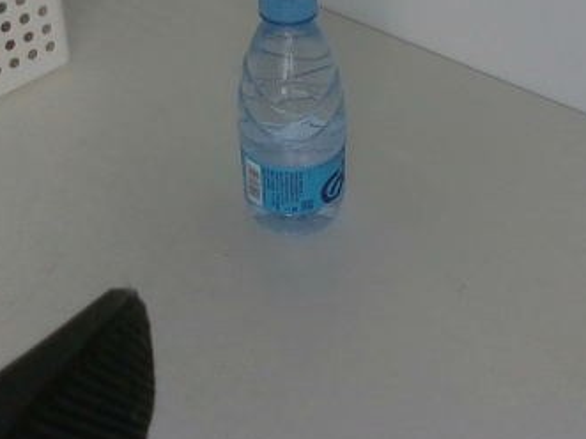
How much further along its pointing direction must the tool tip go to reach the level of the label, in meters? About 0.331 m, forward only.
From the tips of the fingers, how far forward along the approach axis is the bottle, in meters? 0.318 m in the pointing direction.
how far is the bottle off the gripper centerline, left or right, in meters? About 0.042 m to the left.
